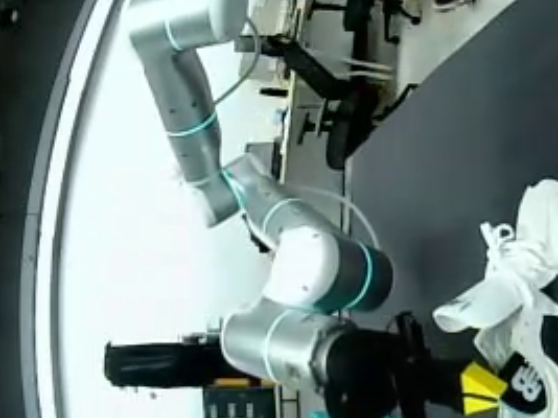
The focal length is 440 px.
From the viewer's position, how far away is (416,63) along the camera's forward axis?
284.5 cm

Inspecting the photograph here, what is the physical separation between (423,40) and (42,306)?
3.236 m

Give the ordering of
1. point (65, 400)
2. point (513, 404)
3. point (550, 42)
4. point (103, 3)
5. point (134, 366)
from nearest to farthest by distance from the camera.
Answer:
point (513, 404) → point (550, 42) → point (134, 366) → point (65, 400) → point (103, 3)

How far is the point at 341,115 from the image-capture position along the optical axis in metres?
2.552

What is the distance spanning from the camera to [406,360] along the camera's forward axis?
0.391 meters

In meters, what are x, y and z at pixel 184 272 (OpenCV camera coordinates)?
(-0.754, 0.465, 3.433)

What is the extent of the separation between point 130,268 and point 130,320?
40.1 centimetres

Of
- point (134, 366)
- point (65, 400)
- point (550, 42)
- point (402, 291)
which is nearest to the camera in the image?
point (550, 42)

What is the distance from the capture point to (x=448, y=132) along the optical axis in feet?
2.359

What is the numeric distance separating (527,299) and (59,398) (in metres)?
3.751

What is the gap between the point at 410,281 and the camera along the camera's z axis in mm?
804

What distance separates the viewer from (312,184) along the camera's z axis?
3.629 meters

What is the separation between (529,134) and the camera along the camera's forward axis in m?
0.496

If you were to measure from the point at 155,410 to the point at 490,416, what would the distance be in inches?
127.54

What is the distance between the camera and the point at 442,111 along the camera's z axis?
2.480ft

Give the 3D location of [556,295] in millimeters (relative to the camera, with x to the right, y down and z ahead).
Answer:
(245, 71, 331)

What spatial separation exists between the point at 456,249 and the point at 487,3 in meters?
1.976

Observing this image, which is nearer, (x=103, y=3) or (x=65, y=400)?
(x=65, y=400)

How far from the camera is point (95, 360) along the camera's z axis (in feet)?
10.591

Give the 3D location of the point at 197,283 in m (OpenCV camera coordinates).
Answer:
(-0.654, 0.549, 3.424)

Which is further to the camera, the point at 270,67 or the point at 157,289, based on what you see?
the point at 270,67

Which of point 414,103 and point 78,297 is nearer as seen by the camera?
point 414,103

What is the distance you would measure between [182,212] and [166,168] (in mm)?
401
